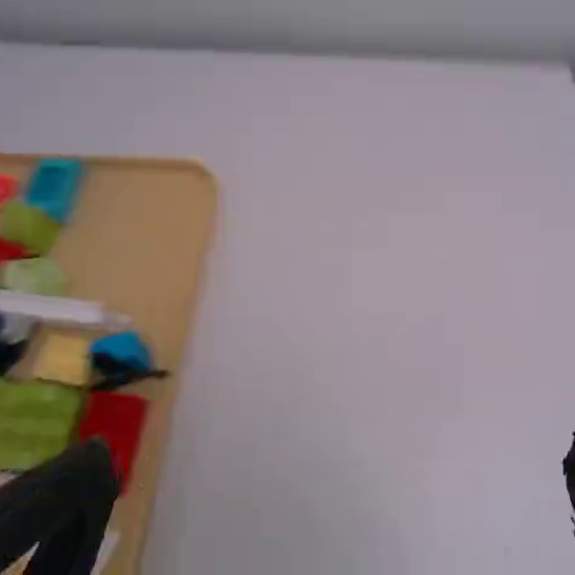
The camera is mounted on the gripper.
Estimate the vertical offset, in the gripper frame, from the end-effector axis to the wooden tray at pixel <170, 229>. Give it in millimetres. 53 millimetres down
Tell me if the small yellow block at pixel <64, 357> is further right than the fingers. No
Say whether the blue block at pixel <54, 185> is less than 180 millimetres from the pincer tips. No
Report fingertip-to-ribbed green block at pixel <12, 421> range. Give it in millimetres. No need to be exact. Approximately 314 millimetres
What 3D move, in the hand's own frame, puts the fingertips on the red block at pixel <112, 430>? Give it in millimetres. 152 millimetres left / 146 millimetres down / 167 millimetres forward
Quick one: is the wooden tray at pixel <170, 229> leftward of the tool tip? Yes
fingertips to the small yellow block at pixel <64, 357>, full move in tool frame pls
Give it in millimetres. 198 millimetres left / 116 millimetres down / 208 millimetres forward
